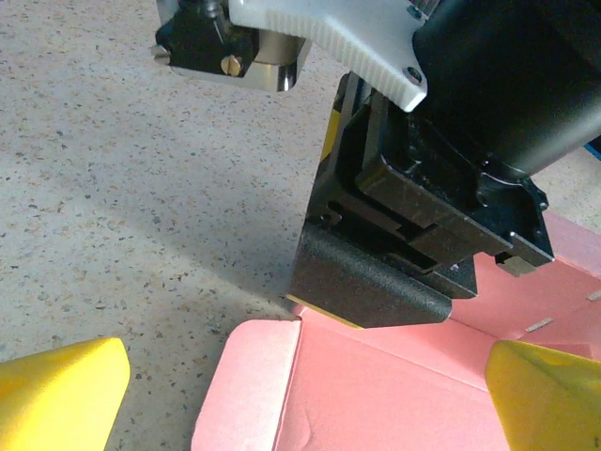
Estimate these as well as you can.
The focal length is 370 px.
viewer distance to the spot at pixel (598, 225) - 42.3 cm
far object the spot at pixel (234, 209) vs the spot at pixel (249, 385) - the spot at pixel (234, 209)
the spot at pixel (426, 377) camera distance - 21.4 cm
the spot at pixel (131, 286) depth value - 18.3 cm
real distance the spot at pixel (426, 377) to the spot at pixel (447, 78) - 17.9 cm
viewer distance to the spot at pixel (447, 78) - 9.3 cm
depth of the spot at pixel (492, 45) - 8.4 cm
spatial distance the spot at pixel (131, 286) to the spot at pixel (234, 209) - 7.9 cm
